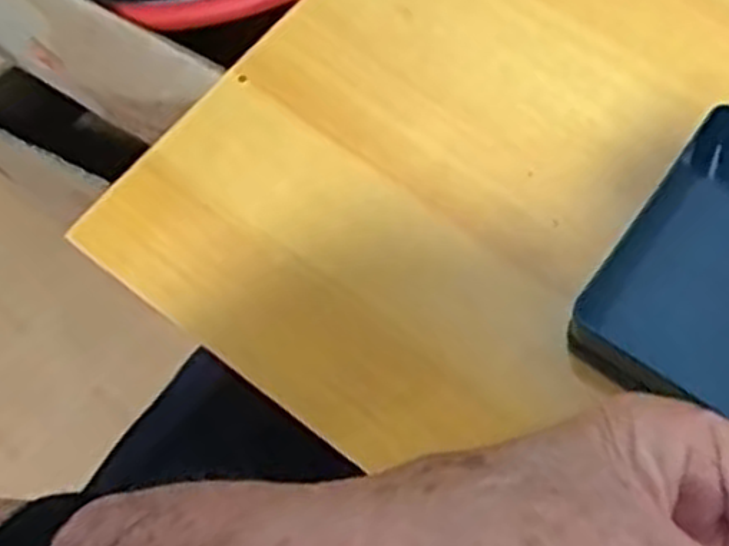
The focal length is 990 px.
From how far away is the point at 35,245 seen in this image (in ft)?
3.228

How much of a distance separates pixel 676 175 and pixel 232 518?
204 mm

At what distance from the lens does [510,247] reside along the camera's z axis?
39.0 cm

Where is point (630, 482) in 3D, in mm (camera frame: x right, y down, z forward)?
(63, 49, 231)

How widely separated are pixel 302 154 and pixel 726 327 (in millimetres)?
184

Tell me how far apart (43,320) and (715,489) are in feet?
2.580

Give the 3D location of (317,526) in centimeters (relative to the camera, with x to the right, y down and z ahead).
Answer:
(-0.9, 5.6, 23.5)

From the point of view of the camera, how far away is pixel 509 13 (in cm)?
42.7

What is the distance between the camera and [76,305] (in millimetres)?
921

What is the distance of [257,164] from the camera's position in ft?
1.368

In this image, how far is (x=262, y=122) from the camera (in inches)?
16.73

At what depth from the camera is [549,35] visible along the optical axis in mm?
421

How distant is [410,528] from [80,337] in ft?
2.419

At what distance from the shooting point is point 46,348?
36.64 inches

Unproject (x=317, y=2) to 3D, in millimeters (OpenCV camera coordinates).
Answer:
(-21, -121, 444)

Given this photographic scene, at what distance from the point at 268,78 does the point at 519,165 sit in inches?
4.58

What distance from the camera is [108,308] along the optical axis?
91.1cm

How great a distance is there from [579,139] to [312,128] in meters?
0.112
